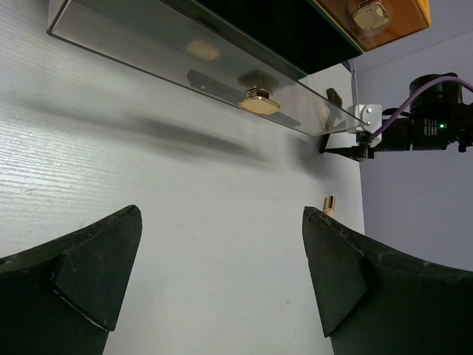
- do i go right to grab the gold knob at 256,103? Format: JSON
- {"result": true}
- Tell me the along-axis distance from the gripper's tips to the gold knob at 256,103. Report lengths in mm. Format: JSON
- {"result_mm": 132}
